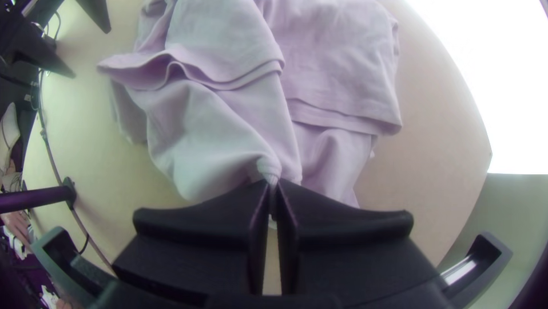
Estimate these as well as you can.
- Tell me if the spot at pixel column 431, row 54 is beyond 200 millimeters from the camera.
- yes
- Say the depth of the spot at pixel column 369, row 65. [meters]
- roughly 0.194 meters
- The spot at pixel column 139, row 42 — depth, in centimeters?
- roughly 19.2 centimeters
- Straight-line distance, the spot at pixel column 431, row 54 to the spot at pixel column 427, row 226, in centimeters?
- roughly 31.0 centimeters
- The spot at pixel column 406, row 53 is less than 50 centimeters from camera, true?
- yes
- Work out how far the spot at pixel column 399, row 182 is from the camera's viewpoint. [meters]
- roughly 0.239 meters
